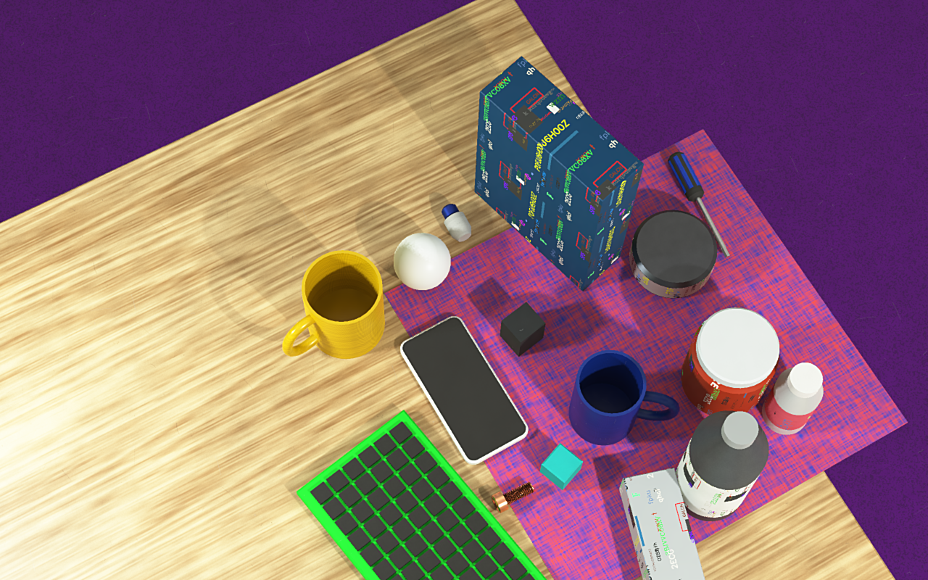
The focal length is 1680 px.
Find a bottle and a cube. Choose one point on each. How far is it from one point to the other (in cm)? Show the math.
Bottle: pixel (793, 399), depth ≈ 155.9 cm
Cube: pixel (561, 466), depth ≈ 158.7 cm
Difference across the image ≈ 22.3 cm
Depth difference = 158.7 − 155.9 = 2.8 cm
Total distance = √(difference across the image² + depth difference²) = √(22.3² + 2.8²) = 22.5 cm
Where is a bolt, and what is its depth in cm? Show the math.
Location: (511, 496)
Edges: (494, 505), (531, 486)
Size in pixels = √((531 − 494)² + (505 − 486)²) = 42 px
Actual size ≈ 4.1 cm
Depth = focal length × actual size ÷ size in pixels = 1680 × 4.1 ÷ 42 = 164.0 cm
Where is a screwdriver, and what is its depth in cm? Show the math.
Location: (693, 191)
Edges: (673, 153), (728, 257)
Size in pixels = √((728 − 673)² + (257 − 153)²) = 118 px
Actual size ≈ 12.3 cm
Depth = focal length × actual size ÷ size in pixels = 1680 × 12.3 ÷ 118 = 175.1 cm
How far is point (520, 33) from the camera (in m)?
1.800
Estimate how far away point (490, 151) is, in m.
1.615
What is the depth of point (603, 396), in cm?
164.0
